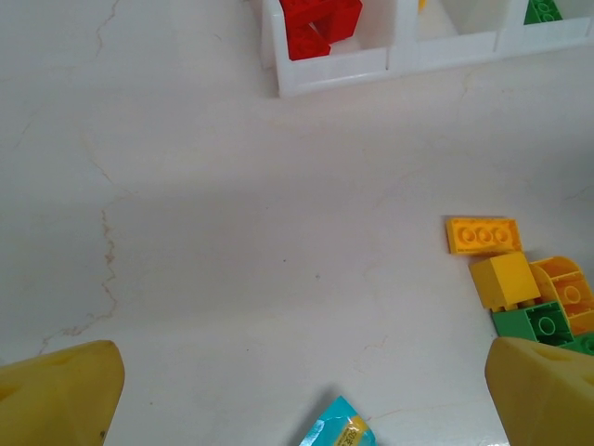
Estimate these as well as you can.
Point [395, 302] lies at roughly 300 mm from the camera.
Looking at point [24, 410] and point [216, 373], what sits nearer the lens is point [24, 410].
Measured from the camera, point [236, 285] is 288 mm away.
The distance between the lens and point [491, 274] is 290 mm.
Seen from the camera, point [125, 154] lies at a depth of 311 mm.
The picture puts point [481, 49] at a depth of 356 mm.
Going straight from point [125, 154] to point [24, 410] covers 282 mm.
